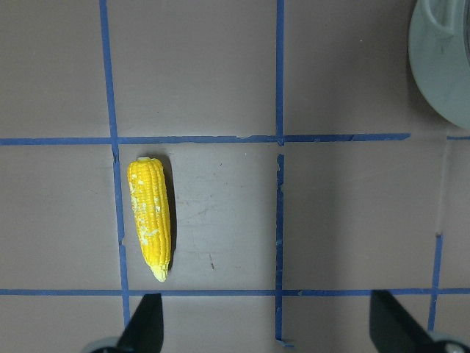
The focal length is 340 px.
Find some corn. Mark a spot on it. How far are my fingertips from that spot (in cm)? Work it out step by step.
Where the fingertips would meet: at (263, 300), depth ≈ 16.0 cm
Corn: at (145, 178), depth ≈ 45.4 cm
Ahead = object depth - fingertip depth = 45.4 - 16.0 = 29.4 cm
Right of the fingertips ≈ -13.4 cm
Down from the fingertips ≈ -5.7 cm
Distance = sqrt(ahead^2 + right^2 + down^2) = sqrt(29.4^2 + (-13.4)^2 + (-5.7)^2) = 32.8 cm
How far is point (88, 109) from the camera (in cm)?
48.3
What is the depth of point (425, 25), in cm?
38.2
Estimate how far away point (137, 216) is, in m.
0.47
